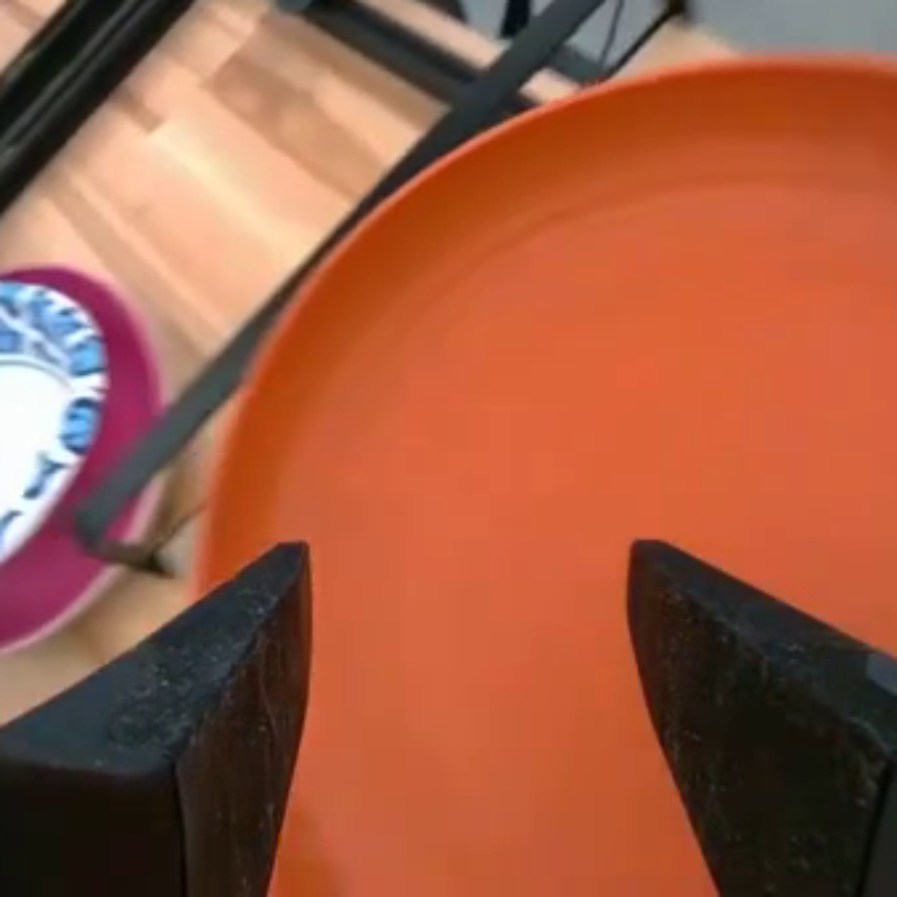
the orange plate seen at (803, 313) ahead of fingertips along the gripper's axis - 7.8 cm
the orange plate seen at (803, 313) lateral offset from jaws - right 7.3 cm
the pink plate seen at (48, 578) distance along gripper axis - 22.5 cm
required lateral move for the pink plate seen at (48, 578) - left
